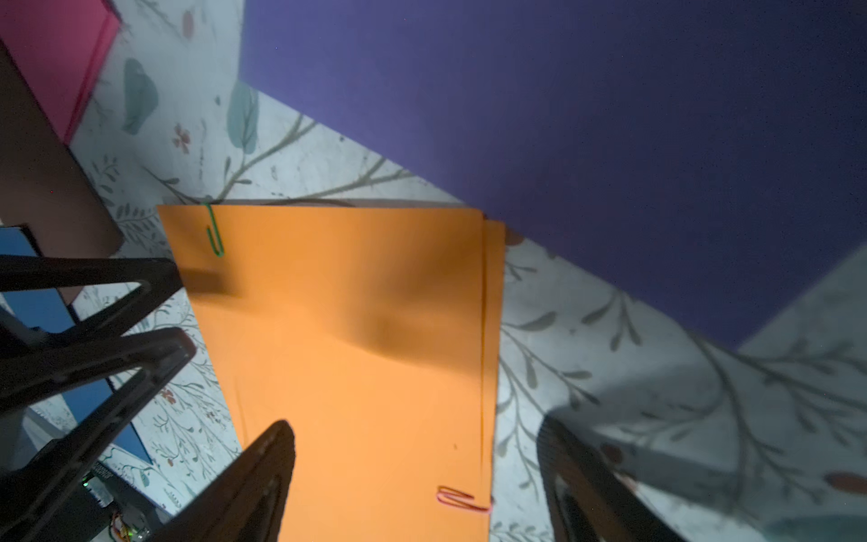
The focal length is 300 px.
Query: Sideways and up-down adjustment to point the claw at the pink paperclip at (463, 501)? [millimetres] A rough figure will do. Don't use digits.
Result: Right sixteen millimetres; down forty-three millimetres
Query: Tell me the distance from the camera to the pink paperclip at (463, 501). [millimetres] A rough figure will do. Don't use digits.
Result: One hundred twenty millimetres
